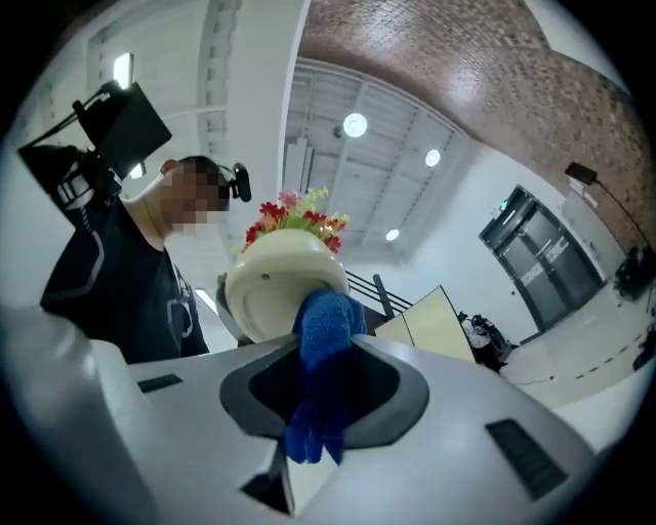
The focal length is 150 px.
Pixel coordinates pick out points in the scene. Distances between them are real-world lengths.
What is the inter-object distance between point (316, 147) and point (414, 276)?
5.899 meters

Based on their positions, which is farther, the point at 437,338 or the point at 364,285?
the point at 364,285

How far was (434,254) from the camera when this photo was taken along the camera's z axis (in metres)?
5.056

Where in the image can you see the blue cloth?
(322, 349)

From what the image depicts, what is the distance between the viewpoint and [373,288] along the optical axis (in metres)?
4.410

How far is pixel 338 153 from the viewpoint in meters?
4.109

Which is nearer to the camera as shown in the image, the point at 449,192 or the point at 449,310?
the point at 449,310

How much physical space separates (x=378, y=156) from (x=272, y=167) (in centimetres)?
452.7

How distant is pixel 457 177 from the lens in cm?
393.8

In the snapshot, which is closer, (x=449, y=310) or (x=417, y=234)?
(x=449, y=310)

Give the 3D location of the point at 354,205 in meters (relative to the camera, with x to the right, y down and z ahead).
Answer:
(0.984, -2.049, 5.668)

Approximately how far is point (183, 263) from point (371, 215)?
243.79 inches

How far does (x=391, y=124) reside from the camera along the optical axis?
3.544 metres

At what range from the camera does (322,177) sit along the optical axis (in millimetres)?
4682

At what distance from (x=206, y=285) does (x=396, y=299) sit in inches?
191.61

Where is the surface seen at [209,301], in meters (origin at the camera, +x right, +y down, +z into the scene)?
(-2.425, 0.873, 2.651)

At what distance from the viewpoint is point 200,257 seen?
7.402 feet

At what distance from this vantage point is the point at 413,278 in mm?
5934
